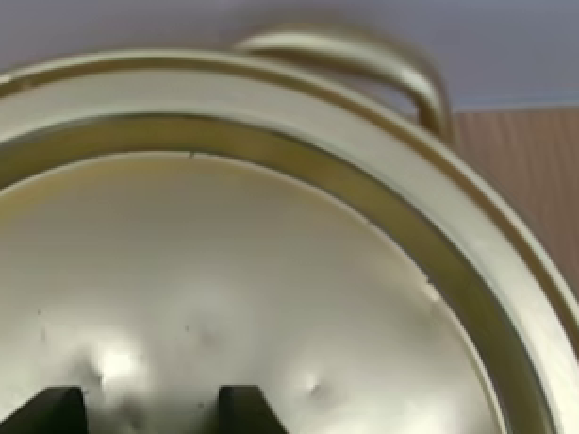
What distance separates the lid located at (181, 312) from the camera (inches)? 5.5 in
Which one is more distant from the lens: the spot at (527, 212) or the spot at (542, 268)? the spot at (527, 212)
How far away does the spot at (378, 127) sit from the point where this was shot (inches)? 5.7 in
what is distance of the spot at (330, 214) to the camera
Give it in inches. 5.8 in
